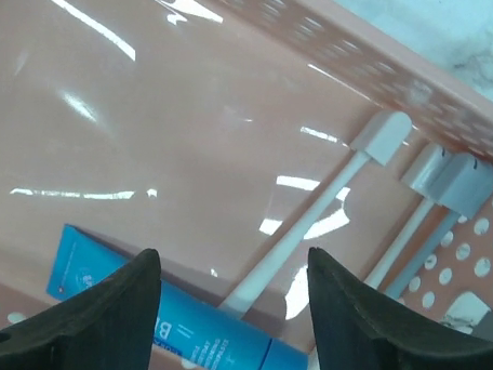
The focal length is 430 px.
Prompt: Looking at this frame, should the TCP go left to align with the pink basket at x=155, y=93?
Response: Yep.

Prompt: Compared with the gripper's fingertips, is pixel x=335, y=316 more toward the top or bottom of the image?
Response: Pixel x=335, y=316 is closer to the bottom edge than the gripper's fingertips.

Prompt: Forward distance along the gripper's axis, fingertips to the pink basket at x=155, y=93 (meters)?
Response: Still 0.099 m.

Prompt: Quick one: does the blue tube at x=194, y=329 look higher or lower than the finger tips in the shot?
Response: The blue tube at x=194, y=329 is lower in the shot.

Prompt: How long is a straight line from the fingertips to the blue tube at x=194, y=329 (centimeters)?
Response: Around 8.7 cm, I'd say.

